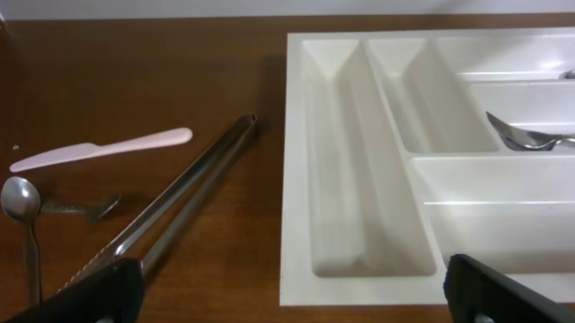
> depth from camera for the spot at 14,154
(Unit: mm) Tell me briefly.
Roughly 337 millimeters.
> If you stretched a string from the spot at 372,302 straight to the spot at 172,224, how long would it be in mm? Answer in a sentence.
It comes to 172 millimeters.
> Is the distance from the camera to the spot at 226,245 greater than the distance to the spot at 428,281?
Yes.
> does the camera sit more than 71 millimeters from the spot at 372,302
Yes.
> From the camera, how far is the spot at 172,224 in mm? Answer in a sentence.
It's about 268 millimeters away.
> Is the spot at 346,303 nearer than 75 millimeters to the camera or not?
No.
